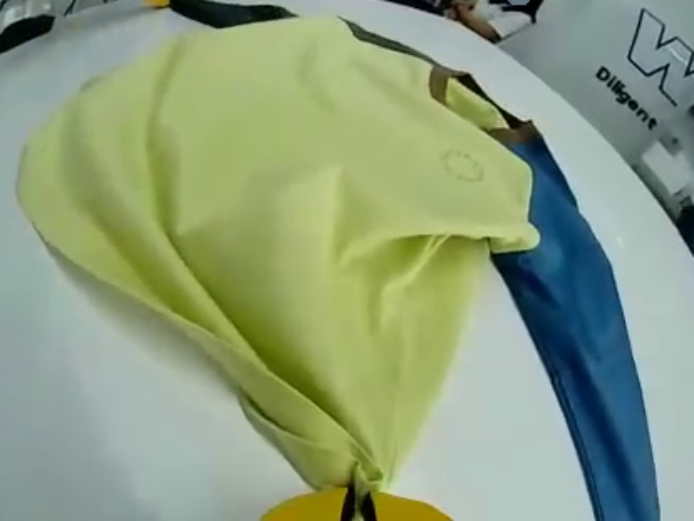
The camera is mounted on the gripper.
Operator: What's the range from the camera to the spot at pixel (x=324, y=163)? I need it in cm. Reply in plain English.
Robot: The picture puts the spot at pixel (x=324, y=163) at a depth of 17.7 cm.
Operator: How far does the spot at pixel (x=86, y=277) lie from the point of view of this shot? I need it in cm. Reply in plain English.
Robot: The picture puts the spot at pixel (x=86, y=277) at a depth of 12.6 cm.
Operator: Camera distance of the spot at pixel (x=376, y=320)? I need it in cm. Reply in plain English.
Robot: The spot at pixel (x=376, y=320) has a depth from the camera of 14.6 cm.
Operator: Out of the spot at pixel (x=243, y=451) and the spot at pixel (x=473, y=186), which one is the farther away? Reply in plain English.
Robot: Depth comparison of the spot at pixel (x=243, y=451) and the spot at pixel (x=473, y=186): the farther is the spot at pixel (x=473, y=186).
